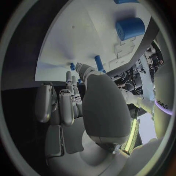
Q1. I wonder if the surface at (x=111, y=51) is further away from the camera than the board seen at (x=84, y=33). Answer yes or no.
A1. yes

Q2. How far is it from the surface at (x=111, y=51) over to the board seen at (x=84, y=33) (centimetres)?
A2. 11.4 centimetres

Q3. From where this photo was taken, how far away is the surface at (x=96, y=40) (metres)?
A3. 0.089 metres

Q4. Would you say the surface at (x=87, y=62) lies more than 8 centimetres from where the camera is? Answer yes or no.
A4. yes

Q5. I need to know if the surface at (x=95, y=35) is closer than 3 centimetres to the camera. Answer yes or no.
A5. no

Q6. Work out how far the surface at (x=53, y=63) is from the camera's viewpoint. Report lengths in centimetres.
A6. 10.0 centimetres

